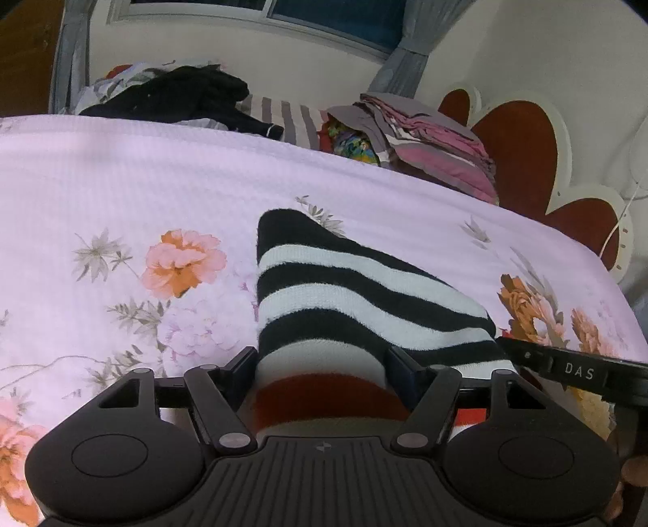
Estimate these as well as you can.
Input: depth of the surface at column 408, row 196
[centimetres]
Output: about 36.3 cm
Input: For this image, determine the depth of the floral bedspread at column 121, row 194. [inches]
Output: about 8.1 in
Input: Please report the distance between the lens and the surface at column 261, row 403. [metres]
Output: about 0.110 m
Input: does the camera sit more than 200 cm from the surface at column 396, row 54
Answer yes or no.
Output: no
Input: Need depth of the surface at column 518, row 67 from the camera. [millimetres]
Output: about 1020 mm
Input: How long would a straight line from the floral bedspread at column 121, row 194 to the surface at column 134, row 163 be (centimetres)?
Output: about 5.2 cm
